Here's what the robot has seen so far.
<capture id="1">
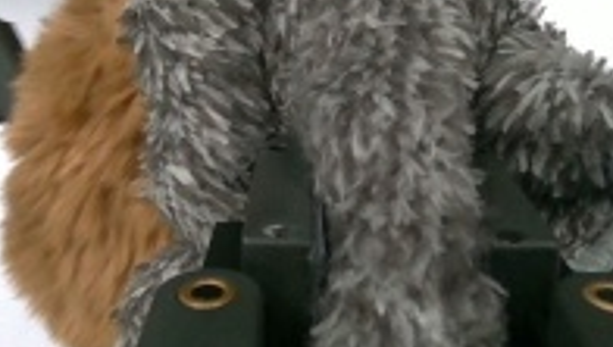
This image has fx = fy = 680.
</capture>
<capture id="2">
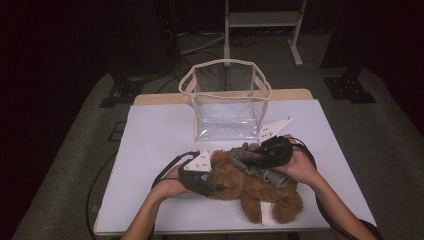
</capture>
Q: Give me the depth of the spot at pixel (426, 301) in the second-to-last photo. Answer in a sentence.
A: In camera coordinates, the spot at pixel (426, 301) in the second-to-last photo has a depth of 7 centimetres.
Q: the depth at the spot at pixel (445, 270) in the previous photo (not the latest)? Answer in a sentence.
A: In camera coordinates, the spot at pixel (445, 270) in the previous photo (not the latest) has a depth of 7 centimetres.
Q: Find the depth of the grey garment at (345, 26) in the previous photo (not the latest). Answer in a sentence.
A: Relative to the camera, the grey garment at (345, 26) in the previous photo (not the latest) sits at a depth of 9 centimetres.
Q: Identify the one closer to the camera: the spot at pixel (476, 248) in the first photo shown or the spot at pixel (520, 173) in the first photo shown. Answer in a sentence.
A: Out of the spot at pixel (476, 248) in the first photo shown and the spot at pixel (520, 173) in the first photo shown, closest to the camera is the spot at pixel (476, 248) in the first photo shown.
